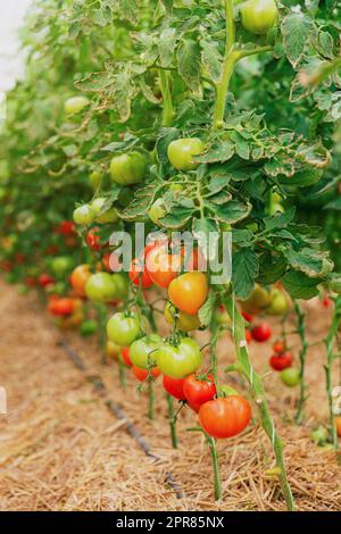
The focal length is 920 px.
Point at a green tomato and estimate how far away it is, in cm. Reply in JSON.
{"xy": [179, 358], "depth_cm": 140.2}
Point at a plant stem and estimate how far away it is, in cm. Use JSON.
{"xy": [256, 393], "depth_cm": 144.9}
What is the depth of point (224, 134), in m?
1.407
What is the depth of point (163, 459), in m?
1.883
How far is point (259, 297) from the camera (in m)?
1.727
